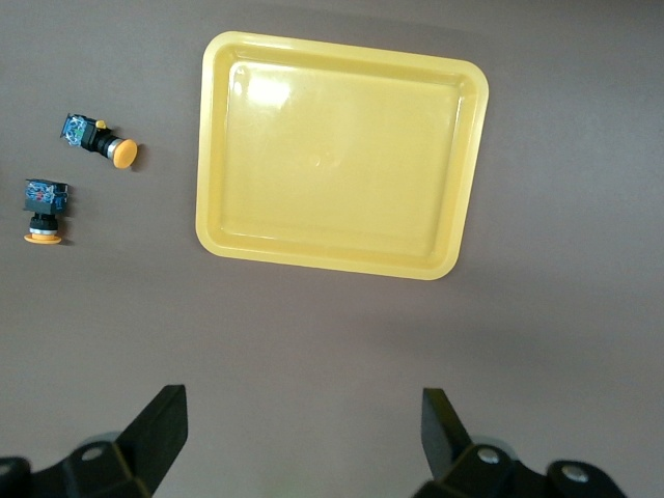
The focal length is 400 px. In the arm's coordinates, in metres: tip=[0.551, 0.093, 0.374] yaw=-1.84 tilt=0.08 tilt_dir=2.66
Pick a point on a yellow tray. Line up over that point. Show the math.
Yellow tray: at (337, 158)
Spot straight below the gripper: (328, 239)
Offset right in the image ≈ 0.012 m
Offset up in the image ≈ 0.106 m
Image right, in the arm's axes = (cos(yaw), sin(yaw)) = (cos(-1.84), sin(-1.84)) = (-0.266, -0.964)
Image up, in the arm's axes = (-sin(yaw), cos(yaw)) = (0.964, -0.266)
Move = offset right · image right + offset up · image up = 0.012 · (-0.266, -0.964) + 0.106 · (0.964, -0.266) = (0.099, -0.040) m
New position = tip + move = (0.551, 0.093) + (0.099, -0.040) = (0.650, 0.053) m
Length of the move = √(0.099² + (-0.040)²) = 0.107 m
Lined up before moving (within 0.02 m)? 0.107 ≥ 0.02, so no
